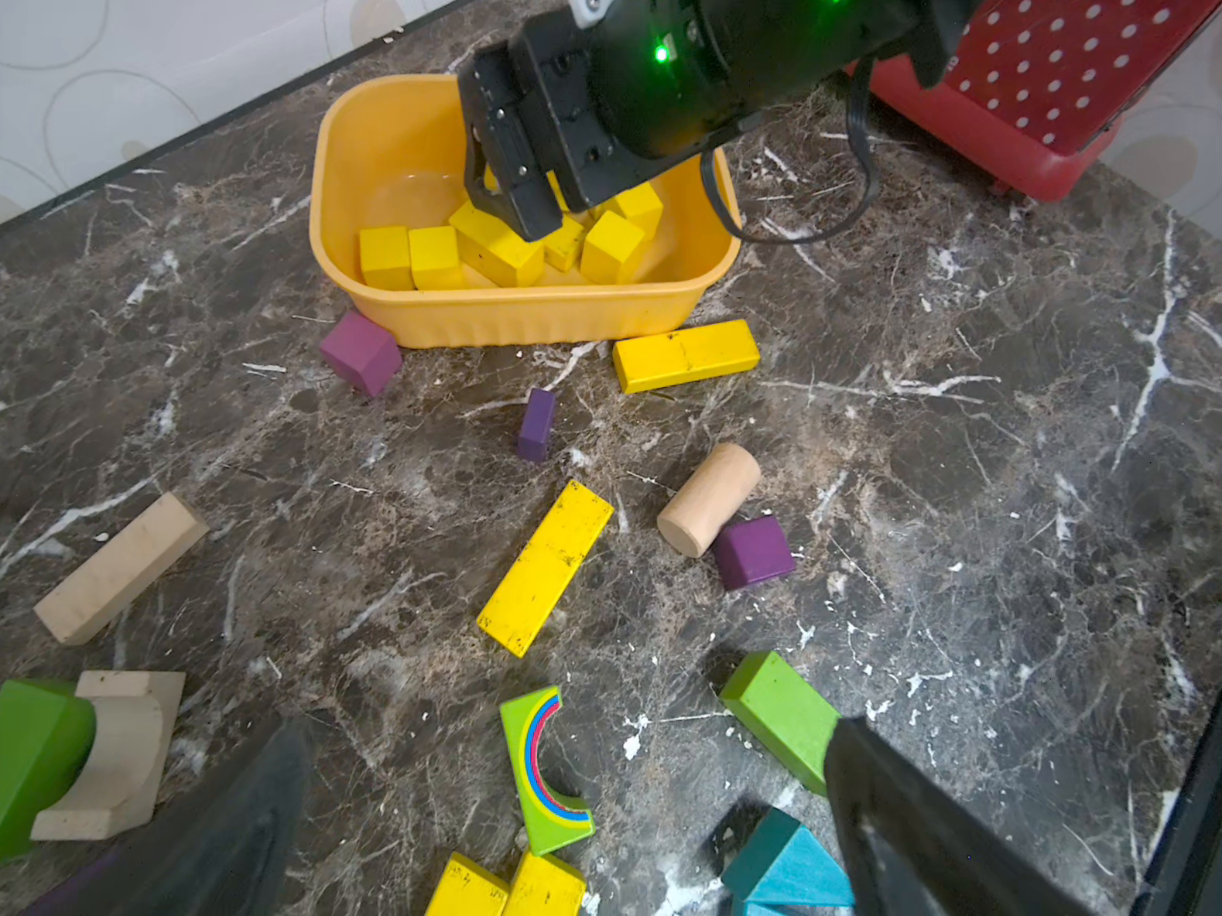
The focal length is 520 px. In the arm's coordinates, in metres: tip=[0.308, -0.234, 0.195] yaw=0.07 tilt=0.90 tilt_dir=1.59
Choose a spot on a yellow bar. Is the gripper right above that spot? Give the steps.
Yellow bar: pixel (513, 617)
Where the gripper would land: (544, 718)
Offset right in the image ≈ -0.017 m
Offset up in the image ≈ 0.043 m
Image right, in the arm's axes = (cos(yaw), sin(yaw)) = (cos(0.07), sin(0.07)) = (0.998, 0.070)
Image up, in the arm's axes = (-sin(yaw), cos(yaw)) = (-0.070, 0.998)
Move = offset right · image right + offset up · image up = -0.017 · (0.998, 0.070) + 0.043 · (-0.070, 0.998) = (-0.020, 0.042) m
Target = tip + move = (0.308, -0.234) + (-0.020, 0.042) = (0.288, -0.192) m
Length of the move = √((-0.020)² + 0.042²) = 0.047 m
Lined up (within 0.02 m)? 0.047 ≥ 0.02, so no
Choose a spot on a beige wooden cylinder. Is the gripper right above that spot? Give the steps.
Beige wooden cylinder: pixel (714, 492)
Where the gripper would land: (544, 718)
Offset right in the image ≈ 0.089 m
Offset up in the image ≈ 0.103 m
Image right, in the arm's axes = (cos(yaw), sin(yaw)) = (cos(0.07), sin(0.07)) = (0.998, 0.070)
Image up, in the arm's axes = (-sin(yaw), cos(yaw)) = (-0.070, 0.998)
Move = offset right · image right + offset up · image up = 0.089 · (0.998, 0.070) + 0.103 · (-0.070, 0.998) = (0.082, 0.109) m
Target = tip + move = (0.308, -0.234) + (0.082, 0.109) = (0.390, -0.125) m
Length of the move = √(0.082² + 0.109²) = 0.136 m
Lined up (within 0.02 m)? 0.136 ≥ 0.02, so no
